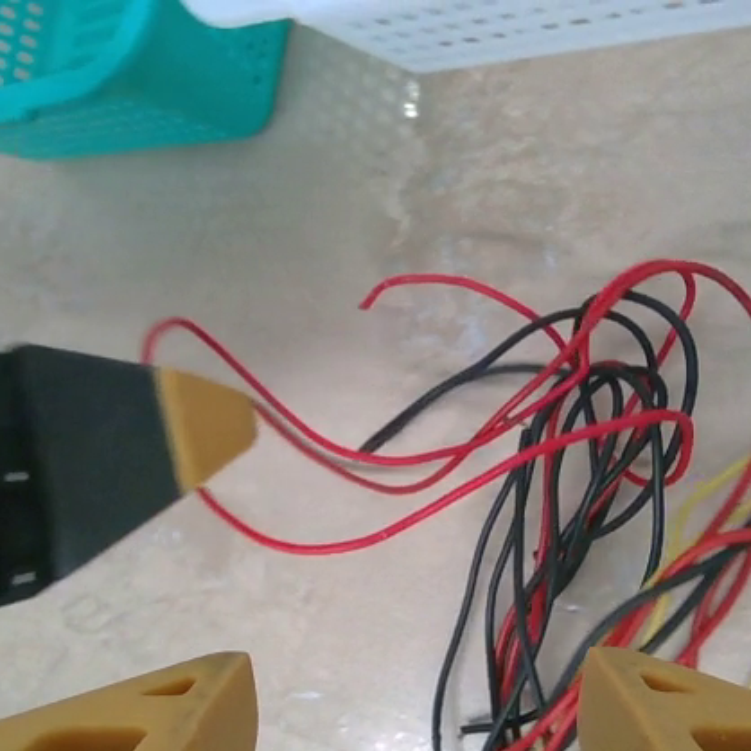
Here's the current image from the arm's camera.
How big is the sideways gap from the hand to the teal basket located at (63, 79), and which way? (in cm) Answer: Left: 13.4cm.
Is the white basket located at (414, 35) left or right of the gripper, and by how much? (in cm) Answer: Left: 0.3cm.
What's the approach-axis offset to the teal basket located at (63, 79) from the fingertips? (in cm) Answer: 22.3cm.
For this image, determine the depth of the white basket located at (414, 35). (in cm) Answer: 25.6cm.
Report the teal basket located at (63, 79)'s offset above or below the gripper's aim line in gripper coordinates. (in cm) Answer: Up: 7.0cm.
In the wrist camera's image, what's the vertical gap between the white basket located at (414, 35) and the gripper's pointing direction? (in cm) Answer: Up: 8.5cm.
